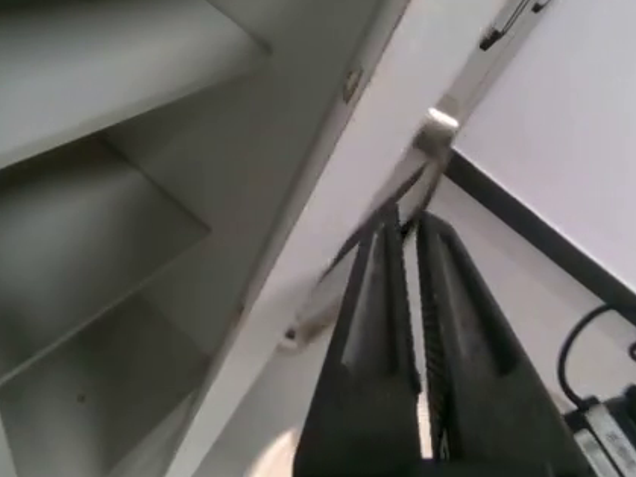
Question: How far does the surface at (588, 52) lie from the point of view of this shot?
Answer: ~1.006 m

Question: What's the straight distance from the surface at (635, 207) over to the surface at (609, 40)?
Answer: ~0.388 m

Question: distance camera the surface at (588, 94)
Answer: ~1.055 m

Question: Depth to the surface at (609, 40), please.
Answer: ~1.025 m

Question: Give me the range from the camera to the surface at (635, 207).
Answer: ~1.093 m

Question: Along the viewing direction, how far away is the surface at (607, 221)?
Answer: ~1.082 m

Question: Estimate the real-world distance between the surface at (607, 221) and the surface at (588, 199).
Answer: ~0.067 m

